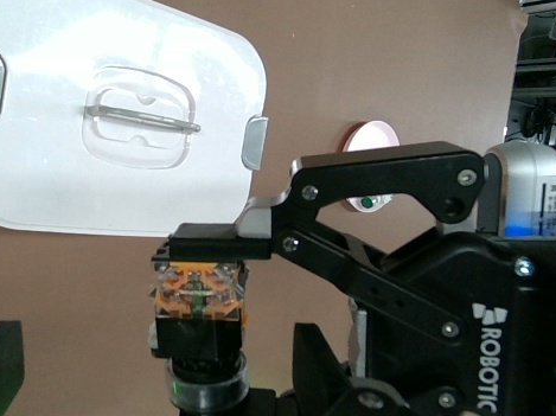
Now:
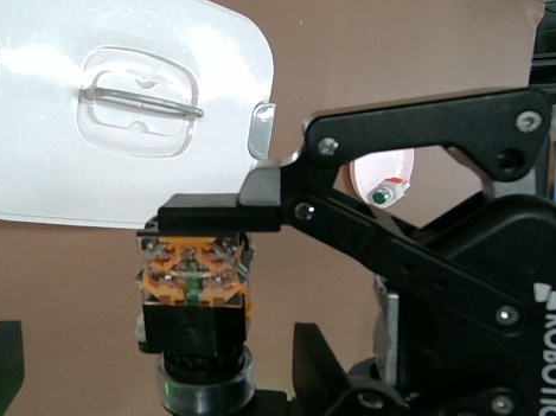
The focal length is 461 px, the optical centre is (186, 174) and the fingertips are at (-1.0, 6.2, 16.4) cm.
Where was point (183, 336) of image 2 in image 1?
[189, 344]
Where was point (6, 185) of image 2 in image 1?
[16, 197]
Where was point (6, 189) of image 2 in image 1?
[16, 200]
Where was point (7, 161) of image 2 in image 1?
[17, 175]
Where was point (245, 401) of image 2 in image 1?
[241, 397]
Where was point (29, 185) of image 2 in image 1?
[37, 197]
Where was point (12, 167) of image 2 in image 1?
[22, 180]
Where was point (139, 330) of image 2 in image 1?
[151, 338]
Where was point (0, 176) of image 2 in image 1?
[11, 188]
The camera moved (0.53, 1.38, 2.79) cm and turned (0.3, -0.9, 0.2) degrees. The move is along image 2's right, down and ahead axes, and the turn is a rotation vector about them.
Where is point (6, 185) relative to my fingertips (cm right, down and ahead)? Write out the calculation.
In image 1: (16, 197)
Lens distortion: small
With the camera's turn undone = (16, 197) rotated by (-0.3, 0.9, -0.2) degrees = (24, 200)
Shift in x = 24 - 6 = 18 px
Pixels from centre = 24 - 186 = -162 px
Depth = (focal length * move right - pixels from centre * move ahead) / shift = (461 * 0.53 - (-162) * 2.79) / 18 = (244.33 - (-451.98)) / 18 = 696.31 / 18 = 38.7 cm
Right of the camera = (x - centre x) * depth / focal length = (6 - 186) * 38.7 / 461 = -15.1 cm
Down from the camera = (y - centre y) * depth / focal length = (185 - 174) * 38.7 / 461 = 0.9 cm
Offset = (right, down, depth) - fingertips = (-15.1, 0.9, 38.7) - (-1.0, 6.2, 16.4) = (-14.1, -5.3, 22.3) cm
Would closing now pinch that exact spot? no
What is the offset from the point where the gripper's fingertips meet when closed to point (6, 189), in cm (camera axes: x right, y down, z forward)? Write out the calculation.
In image 1: (16, 200)
Lens distortion: small
With the camera's turn undone = (16, 200) rotated by (-0.3, 0.9, -0.2) degrees = (24, 203)
Shift in x = 24 - 6 = 18 px
Pixels from centre = 24 - 186 = -162 px
Depth = (focal length * move right - pixels from centre * move ahead) / shift = (461 * 0.53 - (-162) * 2.79) / 18 = (244.33 - (-451.98)) / 18 = 696.31 / 18 = 38.7 cm
Right of the camera = (x - centre x) * depth / focal length = (6 - 186) * 38.7 / 461 = -15.1 cm
Down from the camera = (y - centre y) * depth / focal length = (189 - 174) * 38.7 / 461 = 1.3 cm
Offset = (right, down, depth) - fingertips = (-15.1, 1.3, 38.7) - (-1.0, 6.2, 16.4) = (-14.1, -4.9, 22.3) cm
Would closing now pinch that exact spot? no
